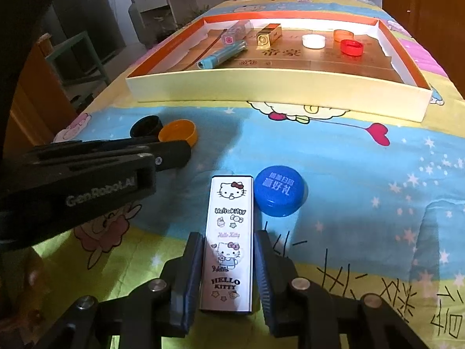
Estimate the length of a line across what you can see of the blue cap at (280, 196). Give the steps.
Actual span ~ 3.0 cm
Edges: (280, 165), (280, 217)
Span in pixels = 217 - 165 = 52 px
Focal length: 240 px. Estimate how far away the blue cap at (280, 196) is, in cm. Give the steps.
Distance = focal length * actual span / span in pixels = 240 * 3.0 / 52 = 13.8 cm
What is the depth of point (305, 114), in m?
0.19
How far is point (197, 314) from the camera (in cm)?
10.7
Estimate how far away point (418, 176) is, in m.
0.13
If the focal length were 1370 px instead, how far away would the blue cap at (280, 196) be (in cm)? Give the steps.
Distance = focal length * actual span / span in pixels = 1370 * 3.0 / 52 = 79.0 cm
